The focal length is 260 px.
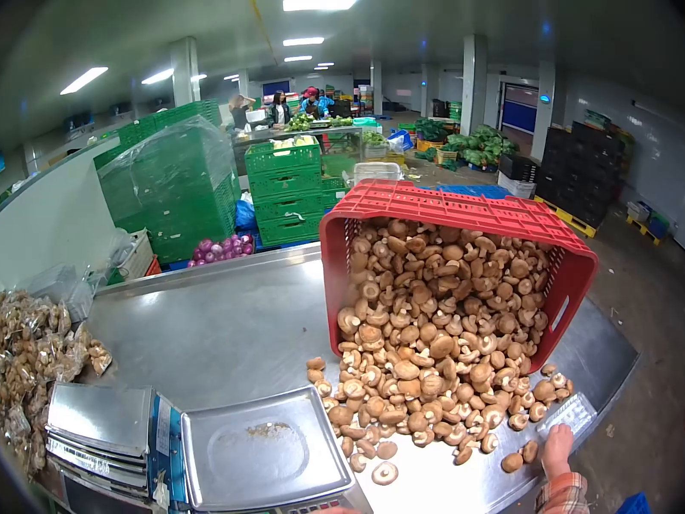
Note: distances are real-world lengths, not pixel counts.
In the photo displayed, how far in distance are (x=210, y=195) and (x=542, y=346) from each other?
2.31 metres

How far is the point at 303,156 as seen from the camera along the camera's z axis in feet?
6.34

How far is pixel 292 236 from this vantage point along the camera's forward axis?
213.6 cm

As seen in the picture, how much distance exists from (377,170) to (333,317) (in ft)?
6.88

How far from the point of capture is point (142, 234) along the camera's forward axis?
1799mm

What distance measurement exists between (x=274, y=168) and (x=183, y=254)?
1.27 metres

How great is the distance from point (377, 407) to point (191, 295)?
0.76 metres

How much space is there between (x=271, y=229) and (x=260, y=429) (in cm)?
180.3

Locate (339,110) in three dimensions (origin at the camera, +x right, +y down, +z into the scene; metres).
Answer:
(-0.133, -3.672, 5.922)

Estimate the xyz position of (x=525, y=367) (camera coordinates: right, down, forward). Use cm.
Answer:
(49.0, 30.0, 53.9)

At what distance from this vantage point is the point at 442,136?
15.106 feet

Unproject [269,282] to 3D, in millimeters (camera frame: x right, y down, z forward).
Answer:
(-260, 90, 908)

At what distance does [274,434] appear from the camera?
431 mm

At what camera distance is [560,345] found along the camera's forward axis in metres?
0.61

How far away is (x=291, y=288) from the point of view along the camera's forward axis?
88.4cm

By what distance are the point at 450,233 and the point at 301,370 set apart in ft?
1.69

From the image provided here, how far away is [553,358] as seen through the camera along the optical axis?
60.0cm

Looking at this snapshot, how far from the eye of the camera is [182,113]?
1.48 meters
